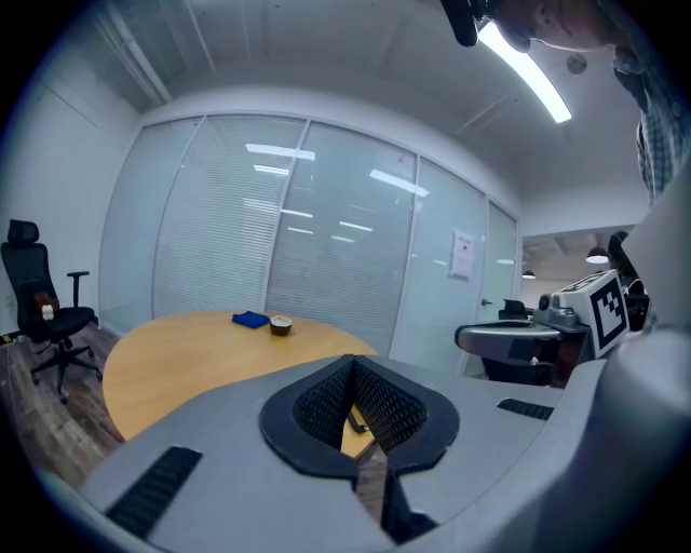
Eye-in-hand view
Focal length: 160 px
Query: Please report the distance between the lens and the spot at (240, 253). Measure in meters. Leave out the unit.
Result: 1.049
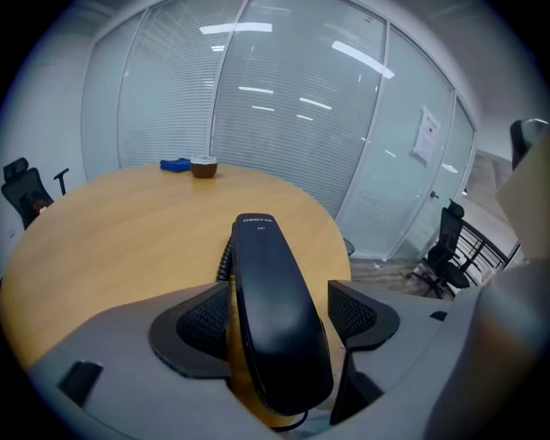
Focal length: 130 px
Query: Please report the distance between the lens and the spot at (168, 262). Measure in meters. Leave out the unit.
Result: 0.131
